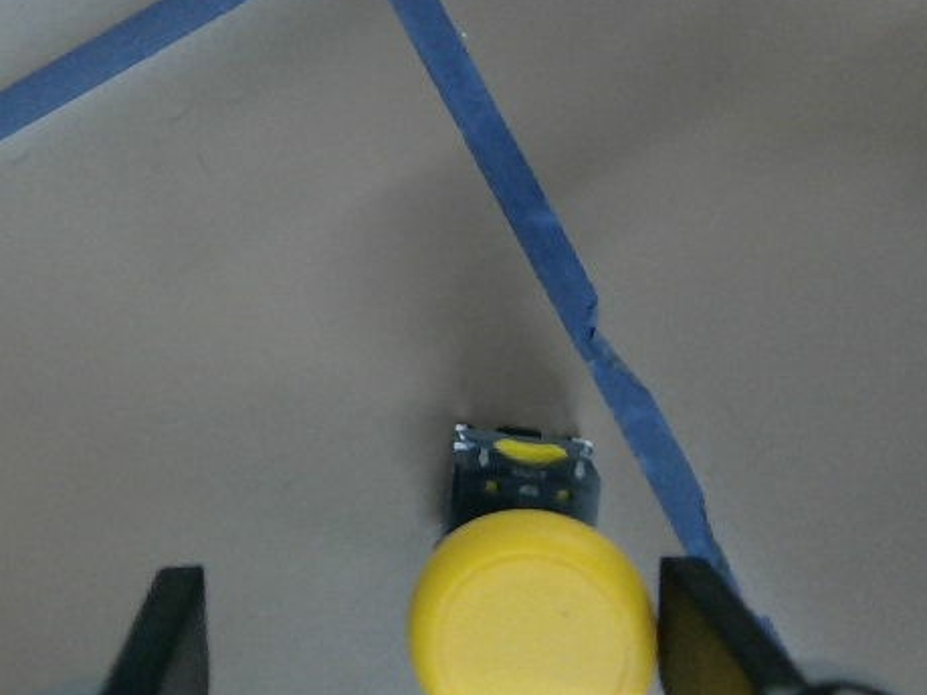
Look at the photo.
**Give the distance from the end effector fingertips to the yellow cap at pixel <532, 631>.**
Around 1.8 centimeters.

